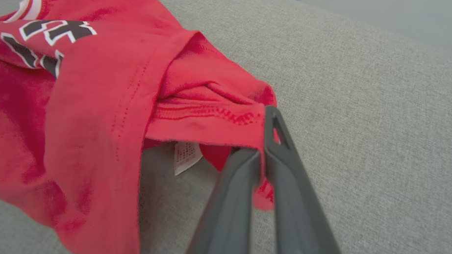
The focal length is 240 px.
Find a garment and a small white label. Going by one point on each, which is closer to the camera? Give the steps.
Garment: at (149, 89), depth ≈ 12.5 cm
Small white label: at (188, 155), depth ≈ 18.8 cm
Compare the depths: 12.5 < 18.8
Answer: garment
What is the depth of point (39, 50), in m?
0.161
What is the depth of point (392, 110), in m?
0.230
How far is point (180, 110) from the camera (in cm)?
11.8
